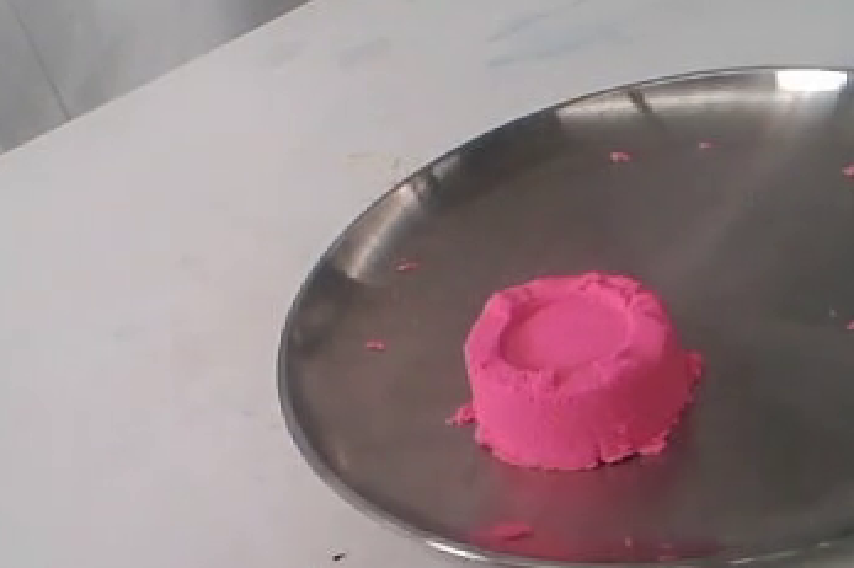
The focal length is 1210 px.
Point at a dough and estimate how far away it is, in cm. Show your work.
Pixel: (577, 367)
Endpoints: (467, 360), (694, 383)
Size in pixels = √((694 − 467)² + (383 − 360)²) = 228 px
Physical size ≈ 6.7 cm
Distance = focal length × physical size ÷ size in pixels = 1210 × 6.7 ÷ 228 = 35.6 cm
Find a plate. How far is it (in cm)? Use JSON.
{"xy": [820, 448], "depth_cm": 33.1}
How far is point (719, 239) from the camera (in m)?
0.422
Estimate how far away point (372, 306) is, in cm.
45.3
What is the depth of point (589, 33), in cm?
60.2
